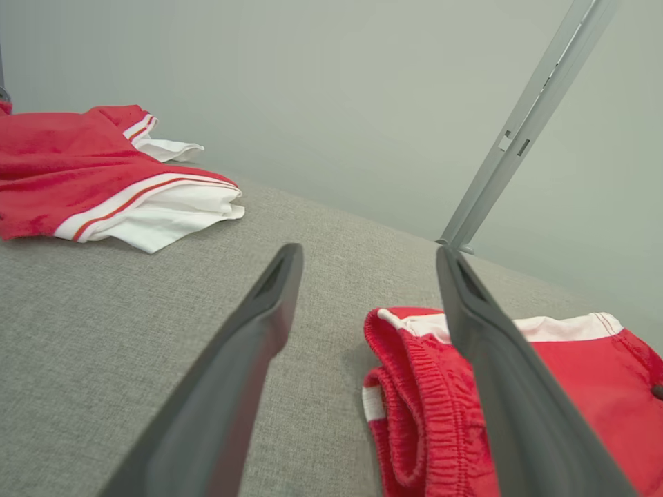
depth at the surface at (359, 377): 22.7 cm
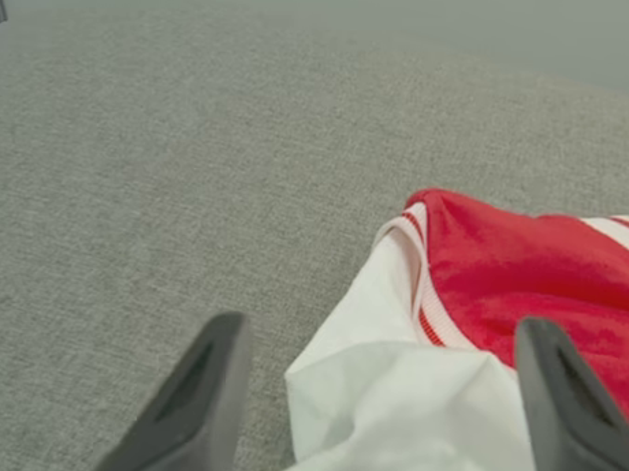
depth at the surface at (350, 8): 72.6 cm
